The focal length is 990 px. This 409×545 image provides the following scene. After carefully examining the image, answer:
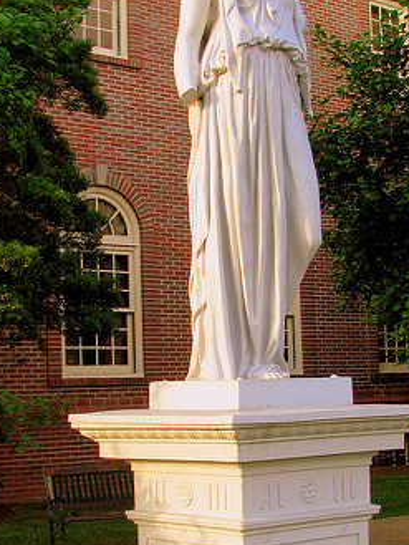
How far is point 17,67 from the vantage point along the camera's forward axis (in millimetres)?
5661

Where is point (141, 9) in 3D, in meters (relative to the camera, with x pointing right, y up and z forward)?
(-1.00, 4.19, 16.16)

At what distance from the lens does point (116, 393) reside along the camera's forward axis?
14938 millimetres

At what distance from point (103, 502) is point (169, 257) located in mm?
6374

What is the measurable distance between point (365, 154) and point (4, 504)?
7.71 metres

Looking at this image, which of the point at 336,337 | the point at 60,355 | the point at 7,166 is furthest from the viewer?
the point at 336,337

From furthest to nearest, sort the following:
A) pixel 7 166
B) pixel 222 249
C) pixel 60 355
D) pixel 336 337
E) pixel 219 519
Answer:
pixel 336 337 > pixel 60 355 > pixel 7 166 > pixel 222 249 > pixel 219 519

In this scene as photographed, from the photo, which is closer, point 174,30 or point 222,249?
point 222,249

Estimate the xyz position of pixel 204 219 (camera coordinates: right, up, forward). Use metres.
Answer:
(0.00, 0.21, 4.02)

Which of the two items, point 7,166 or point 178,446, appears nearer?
point 178,446

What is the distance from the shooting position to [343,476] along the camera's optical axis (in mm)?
3666

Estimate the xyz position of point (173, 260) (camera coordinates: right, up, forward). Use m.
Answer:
(-0.50, 0.18, 15.93)

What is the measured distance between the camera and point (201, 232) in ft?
13.2

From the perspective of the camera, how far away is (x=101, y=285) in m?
12.1

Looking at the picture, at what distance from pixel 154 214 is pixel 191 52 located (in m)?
11.8

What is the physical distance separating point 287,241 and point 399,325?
3519 millimetres

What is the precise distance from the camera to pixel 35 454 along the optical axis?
561 inches

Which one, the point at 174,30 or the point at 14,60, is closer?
the point at 14,60

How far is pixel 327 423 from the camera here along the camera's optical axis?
3413 millimetres

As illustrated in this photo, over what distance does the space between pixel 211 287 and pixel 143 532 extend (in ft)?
3.28

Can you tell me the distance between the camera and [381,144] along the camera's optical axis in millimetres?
8730

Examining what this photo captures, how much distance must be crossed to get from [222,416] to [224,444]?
0.44ft

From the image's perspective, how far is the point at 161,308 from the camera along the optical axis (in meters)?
15.7
